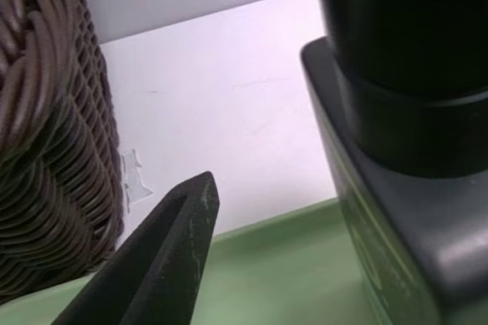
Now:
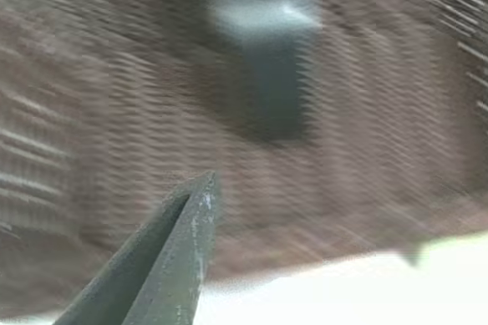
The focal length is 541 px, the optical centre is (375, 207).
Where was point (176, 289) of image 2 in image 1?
on the gripper
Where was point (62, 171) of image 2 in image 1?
out of view
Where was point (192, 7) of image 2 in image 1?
out of view
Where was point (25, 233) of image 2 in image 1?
out of view
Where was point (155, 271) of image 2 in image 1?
on the gripper
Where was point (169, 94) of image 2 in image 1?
out of view
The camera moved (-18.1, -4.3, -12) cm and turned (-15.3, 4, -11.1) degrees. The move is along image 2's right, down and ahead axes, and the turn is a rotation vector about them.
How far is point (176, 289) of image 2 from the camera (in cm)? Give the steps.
Same point in image 1: it moves with the camera, so can't triangulate
Estimated depth ≈ 9.3 cm
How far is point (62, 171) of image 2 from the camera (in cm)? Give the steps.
Same point in image 1: out of view, so can't triangulate
Estimated depth ≈ 28.5 cm
